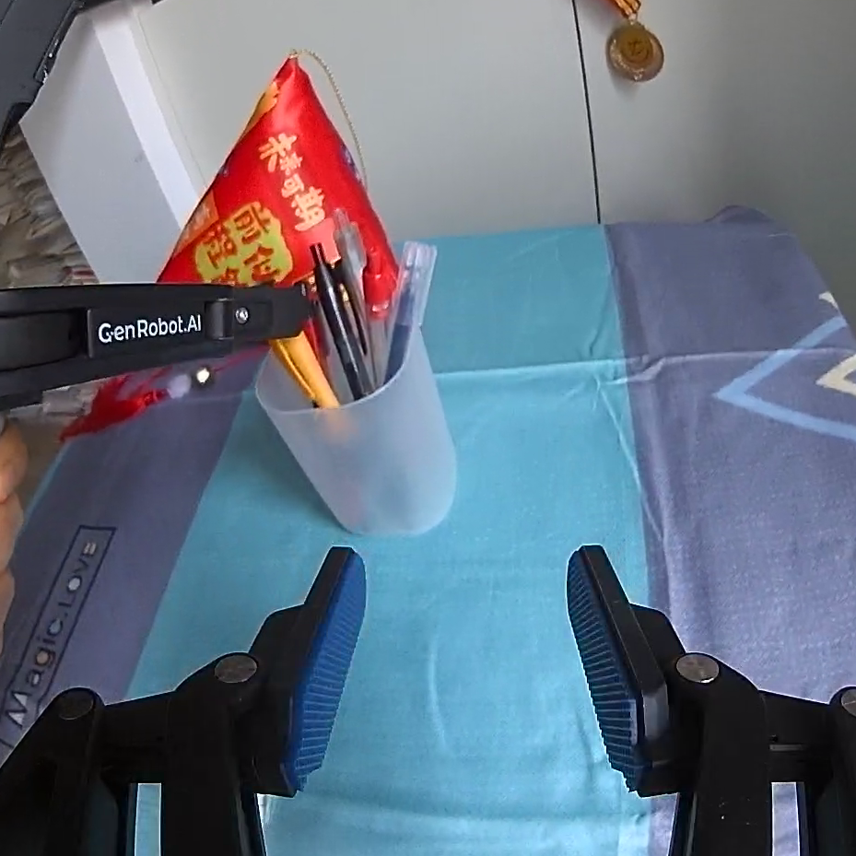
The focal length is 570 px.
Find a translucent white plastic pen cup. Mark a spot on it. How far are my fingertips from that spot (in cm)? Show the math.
Where the fingertips would meet: pixel (473, 569), depth ~ 12.9 cm
Translucent white plastic pen cup: pixel (379, 454), depth ~ 23.1 cm
Ahead = object depth - fingertip depth = 23.1 - 12.9 = 10.2 cm
Right of the fingertips ~ -3.8 cm
Down from the fingertips ~ -1.9 cm
Straight-line distance = sqrt(ahead**2 + right**2 + down**2) = sqrt(10.2**2 + (-3.8)**2 + (-1.9)**2) = 11.0 cm
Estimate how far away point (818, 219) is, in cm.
58.1
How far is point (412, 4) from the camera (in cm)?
49.0
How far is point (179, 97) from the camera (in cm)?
59.5
